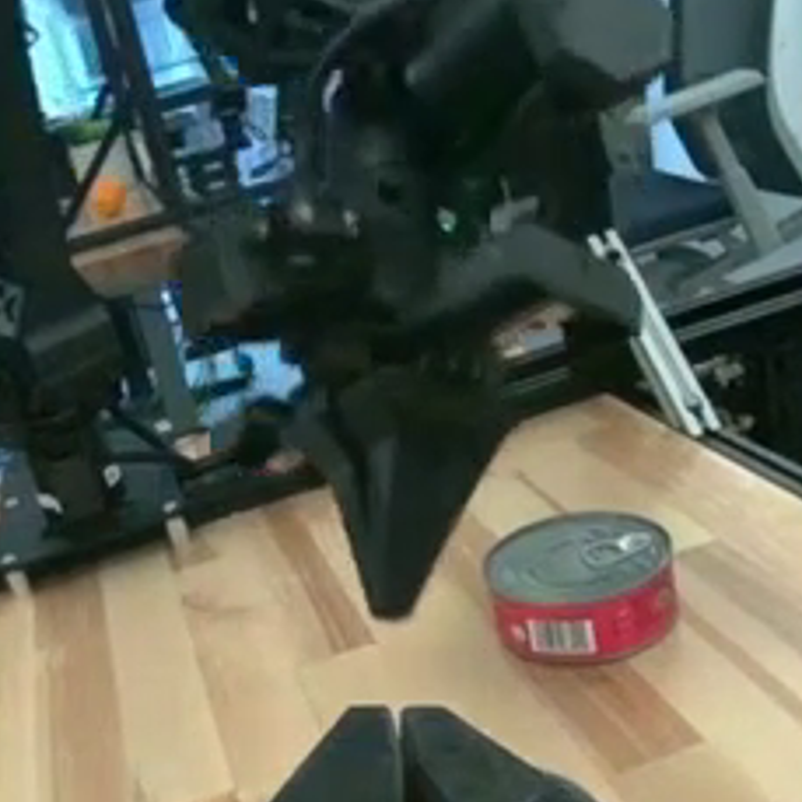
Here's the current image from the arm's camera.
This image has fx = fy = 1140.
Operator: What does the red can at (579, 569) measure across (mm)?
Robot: 76 mm
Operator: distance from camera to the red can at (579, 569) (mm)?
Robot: 506 mm
